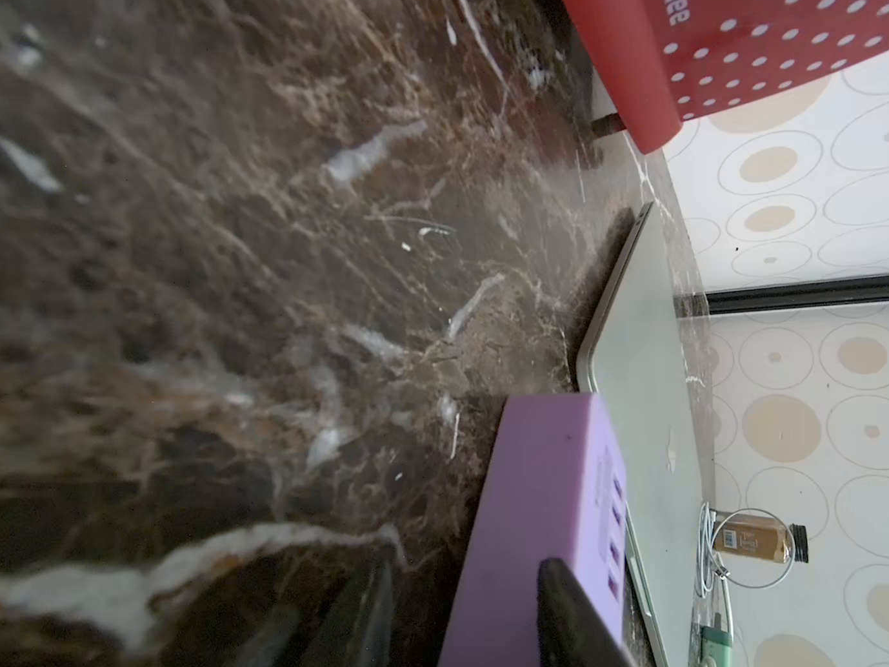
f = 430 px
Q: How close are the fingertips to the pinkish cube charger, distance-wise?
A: Distance is 0.033 meters.
